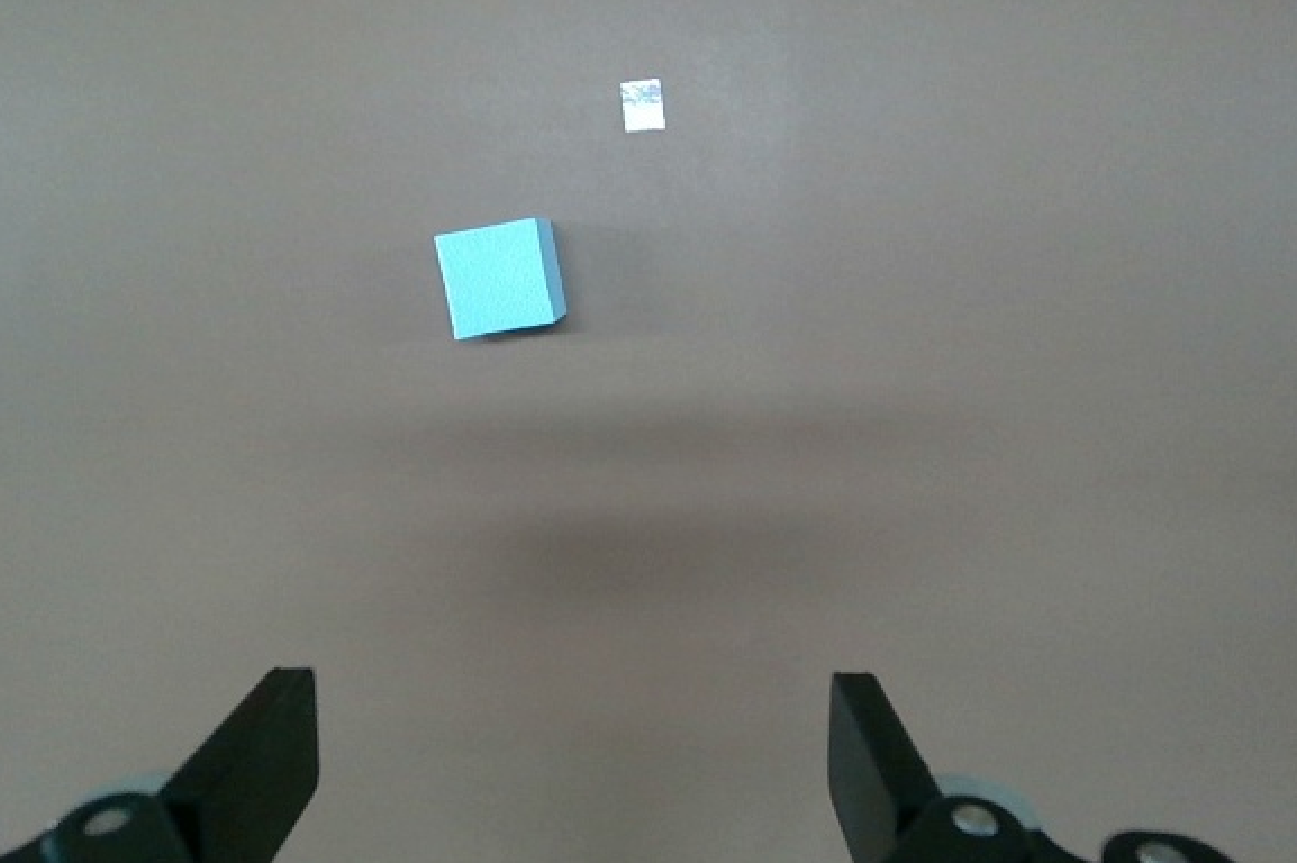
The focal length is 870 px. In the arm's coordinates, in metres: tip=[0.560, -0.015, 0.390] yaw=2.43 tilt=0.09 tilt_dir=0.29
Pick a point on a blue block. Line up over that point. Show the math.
Blue block: pixel (502, 270)
Where the gripper would land: (646, 356)
Error right in the picture ≈ -0.079 m
Error up in the picture ≈ 0.059 m
Picture right, in the arm's axes = (cos(yaw), sin(yaw)) = (cos(2.43), sin(2.43)) = (-0.757, 0.653)
Picture up, in the arm's axes = (-sin(yaw), cos(yaw)) = (-0.653, -0.757)
Move = error right * picture right + error up * picture up = -0.079 * (-0.757, 0.653) + 0.059 * (-0.653, -0.757) = (0.021, -0.096) m
Target = tip + move = (0.560, -0.015) + (0.021, -0.096) = (0.581, -0.111) m
Distance to move = sqrt(0.021^2 + (-0.096)^2) = 0.098 m
Lined up before moving (within 0.02 m)? 0.098 >= 0.02, so no
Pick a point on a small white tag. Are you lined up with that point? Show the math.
Small white tag: pixel (641, 102)
Where the gripper would land: (646, 356)
Error right in the picture ≈ 0.000 m
Error up in the picture ≈ 0.156 m
Picture right, in the arm's axes = (cos(yaw), sin(yaw)) = (cos(2.43), sin(2.43)) = (-0.757, 0.653)
Picture up, in the arm's axes = (-sin(yaw), cos(yaw)) = (-0.653, -0.757)
Move = error right * picture right + error up * picture up = 0.000 * (-0.757, 0.653) + 0.156 * (-0.653, -0.757) = (-0.102, -0.118) m
Target = tip + move = (0.560, -0.015) + (-0.102, -0.118) = (0.458, -0.133) m
Distance to move = sqrt((-0.102)^2 + (-0.118)^2) = 0.156 m
Lined up (within 0.02 m)? 0.156 >= 0.02, so no
